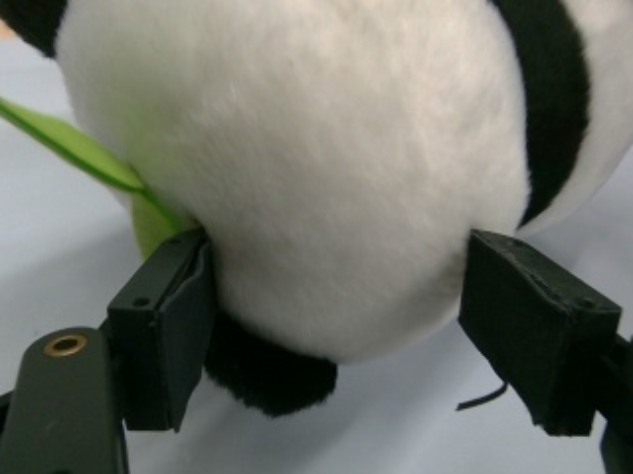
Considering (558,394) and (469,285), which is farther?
(469,285)

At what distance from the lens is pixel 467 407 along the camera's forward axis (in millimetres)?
161

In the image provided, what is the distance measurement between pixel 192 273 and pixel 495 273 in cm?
5.8

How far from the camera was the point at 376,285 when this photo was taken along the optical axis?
4.04 inches

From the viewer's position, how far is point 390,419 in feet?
0.489

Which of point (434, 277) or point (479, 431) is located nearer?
point (434, 277)

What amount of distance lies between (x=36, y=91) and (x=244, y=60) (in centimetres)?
18.9

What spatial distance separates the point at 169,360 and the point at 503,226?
0.250ft

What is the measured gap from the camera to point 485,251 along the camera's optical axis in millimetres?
87

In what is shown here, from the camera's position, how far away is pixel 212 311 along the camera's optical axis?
0.094m

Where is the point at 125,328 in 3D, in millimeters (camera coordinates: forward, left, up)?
(64, 29, -14)

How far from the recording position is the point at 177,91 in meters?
0.090

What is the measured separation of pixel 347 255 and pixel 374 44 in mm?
45

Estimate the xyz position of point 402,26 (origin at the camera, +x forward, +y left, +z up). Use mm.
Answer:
(90, -18, 44)

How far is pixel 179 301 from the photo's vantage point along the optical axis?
71 millimetres

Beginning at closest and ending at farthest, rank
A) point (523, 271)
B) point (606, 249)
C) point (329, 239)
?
point (523, 271) < point (329, 239) < point (606, 249)

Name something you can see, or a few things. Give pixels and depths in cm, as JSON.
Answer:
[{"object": "green felt leaf", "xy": [70, 149], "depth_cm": 8.5}]

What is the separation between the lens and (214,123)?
9.0 centimetres
